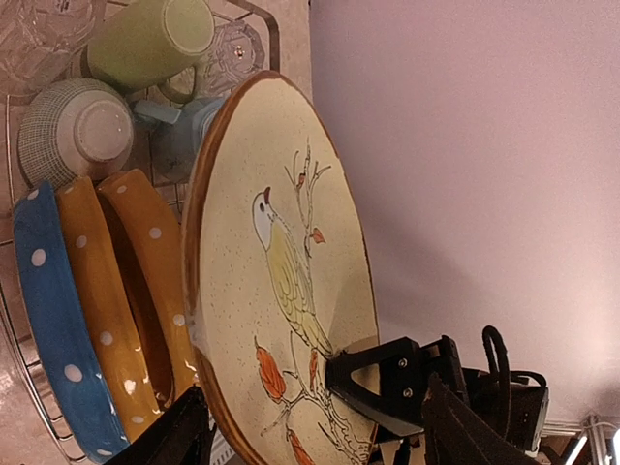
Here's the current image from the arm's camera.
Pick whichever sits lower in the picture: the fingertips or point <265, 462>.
point <265, 462>
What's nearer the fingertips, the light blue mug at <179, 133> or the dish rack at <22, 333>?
light blue mug
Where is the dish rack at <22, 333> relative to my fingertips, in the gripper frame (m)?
0.261 left, 0.092 down, 0.099 forward
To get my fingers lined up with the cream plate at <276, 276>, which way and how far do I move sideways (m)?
0.015 left
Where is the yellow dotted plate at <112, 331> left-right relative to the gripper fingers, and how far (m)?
0.091 left
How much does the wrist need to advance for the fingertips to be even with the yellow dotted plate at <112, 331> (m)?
0.038
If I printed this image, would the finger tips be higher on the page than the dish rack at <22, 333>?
no
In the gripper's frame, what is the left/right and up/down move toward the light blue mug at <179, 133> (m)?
0.108 left, 0.047 up
